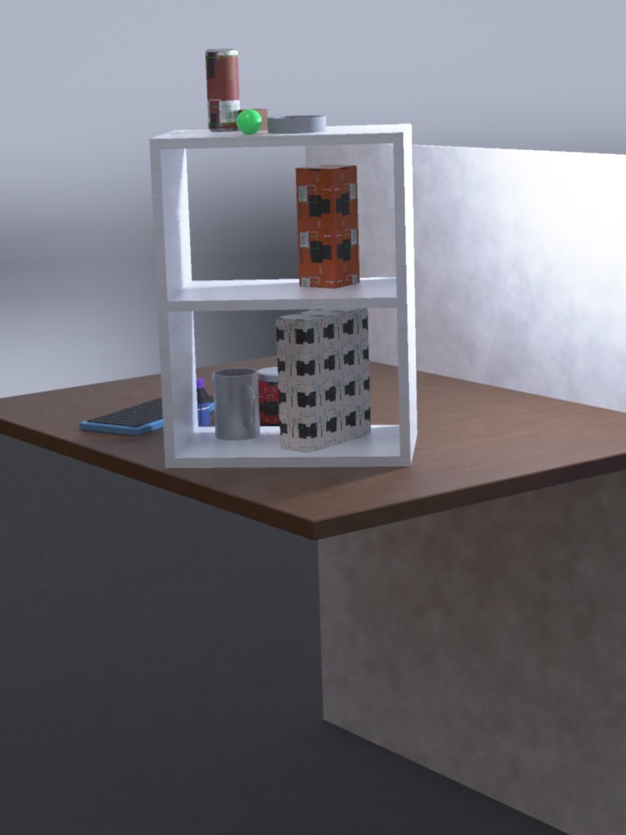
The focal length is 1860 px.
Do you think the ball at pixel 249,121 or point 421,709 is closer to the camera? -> the ball at pixel 249,121
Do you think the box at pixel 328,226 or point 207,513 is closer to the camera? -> the box at pixel 328,226
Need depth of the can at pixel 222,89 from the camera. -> 10.0ft
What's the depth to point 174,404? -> 9.9ft
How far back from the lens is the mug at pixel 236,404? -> 10.3ft
